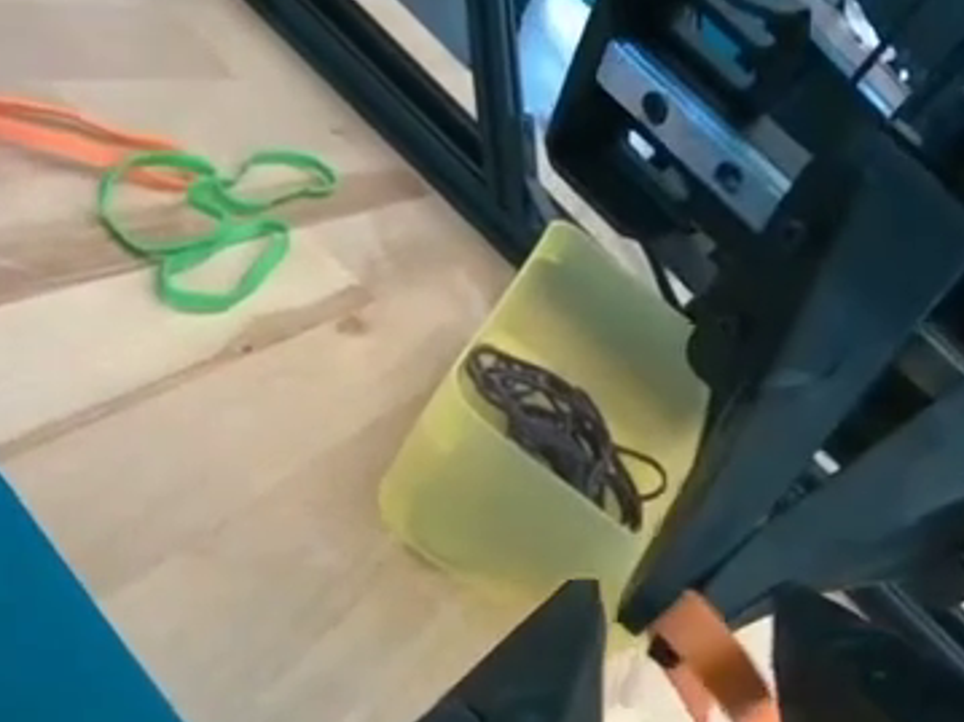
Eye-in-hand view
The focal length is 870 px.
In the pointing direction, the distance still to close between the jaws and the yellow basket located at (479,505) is 17 centimetres.
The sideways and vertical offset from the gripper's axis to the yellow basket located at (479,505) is 5 centimetres to the left and 6 centimetres down.
